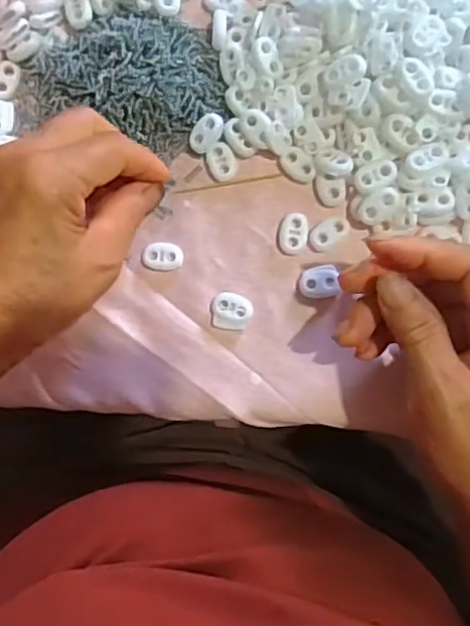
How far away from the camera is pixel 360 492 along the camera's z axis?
432 mm

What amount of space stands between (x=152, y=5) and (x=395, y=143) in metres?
0.16

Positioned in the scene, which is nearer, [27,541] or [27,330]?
[27,330]

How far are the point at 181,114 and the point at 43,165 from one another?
10.5cm

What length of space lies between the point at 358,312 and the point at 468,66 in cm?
14.3

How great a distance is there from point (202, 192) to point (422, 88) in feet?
0.41

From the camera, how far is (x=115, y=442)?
449 millimetres

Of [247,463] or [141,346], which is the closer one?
[141,346]

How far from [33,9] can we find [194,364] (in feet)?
0.72

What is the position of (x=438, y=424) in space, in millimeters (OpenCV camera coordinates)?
(85, 47, 256)

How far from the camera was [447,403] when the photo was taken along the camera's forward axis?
0.25m

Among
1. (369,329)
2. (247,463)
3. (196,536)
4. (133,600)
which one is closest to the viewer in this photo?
(133,600)

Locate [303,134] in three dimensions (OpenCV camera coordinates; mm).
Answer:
(37, -96, 327)

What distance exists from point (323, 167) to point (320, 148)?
0.46 inches

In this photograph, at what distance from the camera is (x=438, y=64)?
30.8 cm

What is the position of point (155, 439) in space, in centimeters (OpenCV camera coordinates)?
(-5.9, 9.4, 45.2)

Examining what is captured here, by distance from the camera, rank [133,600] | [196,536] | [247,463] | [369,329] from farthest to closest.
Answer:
[247,463]
[196,536]
[369,329]
[133,600]

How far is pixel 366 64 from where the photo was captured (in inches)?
12.13

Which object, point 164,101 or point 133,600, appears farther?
point 164,101

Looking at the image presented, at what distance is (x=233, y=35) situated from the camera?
338 millimetres

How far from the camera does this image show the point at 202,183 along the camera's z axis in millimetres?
343

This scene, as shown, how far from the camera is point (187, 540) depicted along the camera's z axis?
12.23 inches

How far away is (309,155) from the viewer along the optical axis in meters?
0.33
